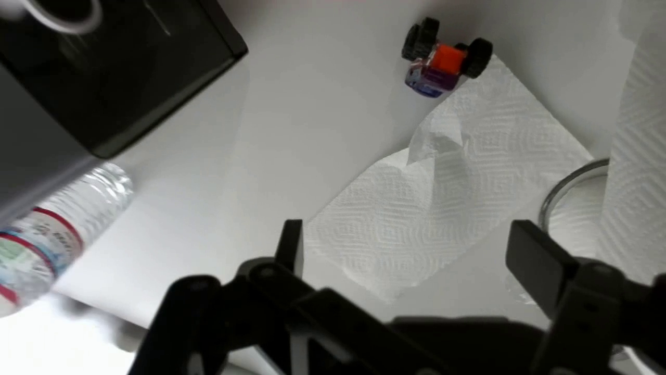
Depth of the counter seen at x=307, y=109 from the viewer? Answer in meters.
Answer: About 0.373 m from the camera.
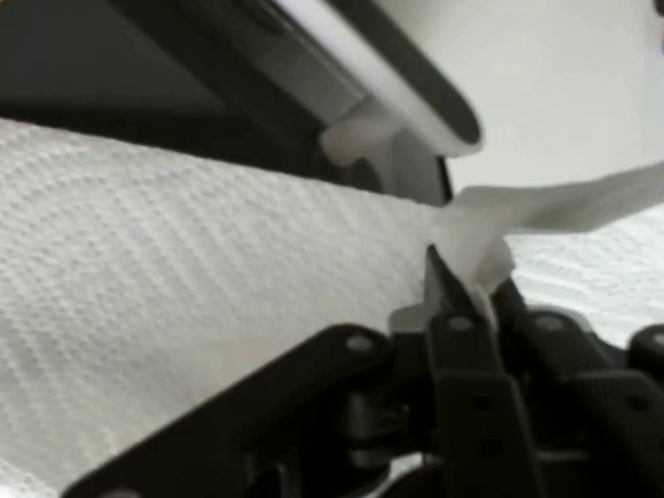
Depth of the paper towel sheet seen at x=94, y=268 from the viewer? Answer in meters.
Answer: About 0.172 m from the camera.
